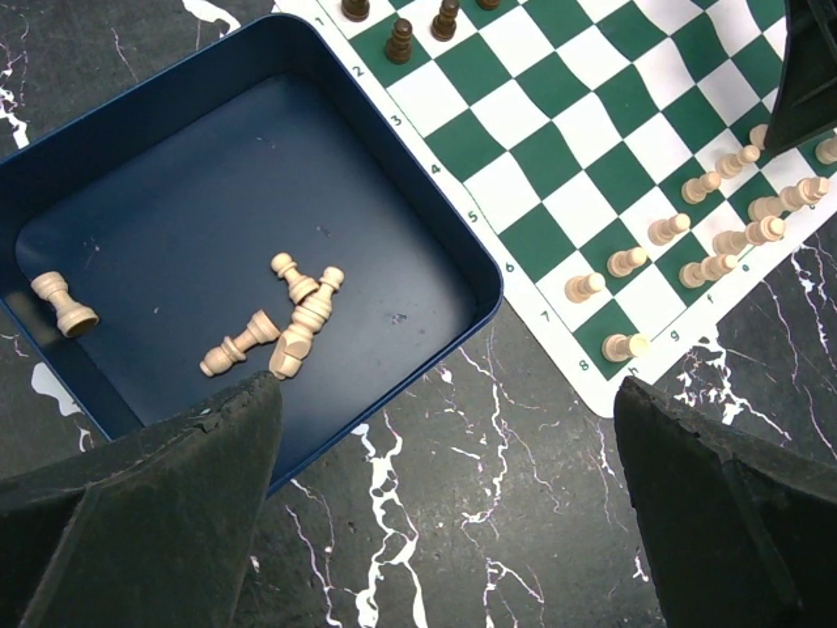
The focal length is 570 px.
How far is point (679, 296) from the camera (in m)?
0.361
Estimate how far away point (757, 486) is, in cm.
8.0
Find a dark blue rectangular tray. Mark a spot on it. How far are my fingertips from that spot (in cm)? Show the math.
Where the fingertips would meet: at (446, 386), depth ≈ 14.9 cm
Dark blue rectangular tray: at (239, 164), depth ≈ 31.2 cm
Ahead = object depth - fingertip depth = 31.2 - 14.9 = 16.3 cm
Right of the fingertips ≈ -11.7 cm
Down from the fingertips ≈ -10.3 cm
Distance = √(ahead² + right² + down²) = √(16.3² + (-11.7)² + (-10.3)²) = 22.6 cm
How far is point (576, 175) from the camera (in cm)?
35.6
